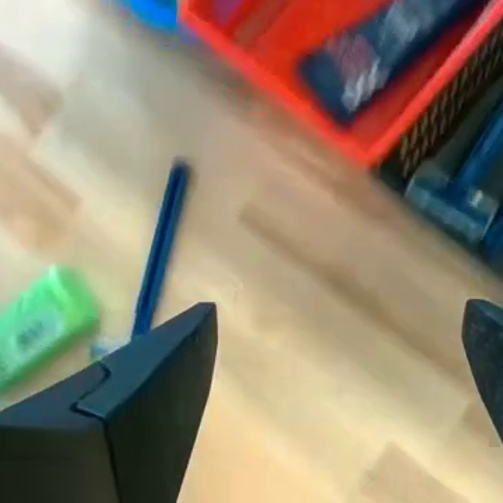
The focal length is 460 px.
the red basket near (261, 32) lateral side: left
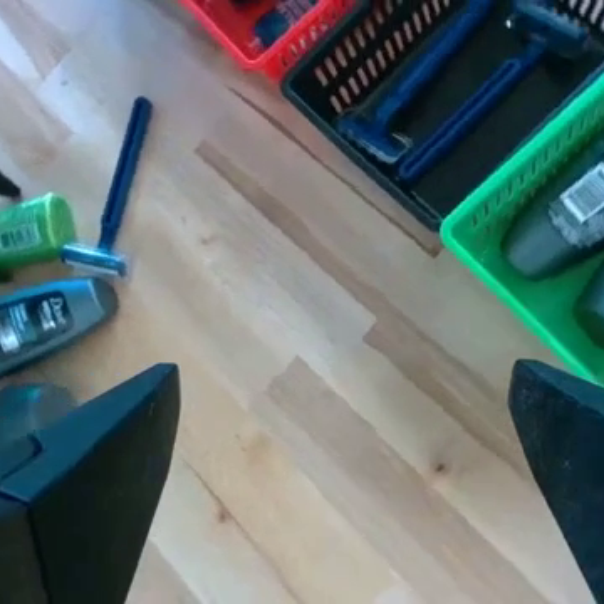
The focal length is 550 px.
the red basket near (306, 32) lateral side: left
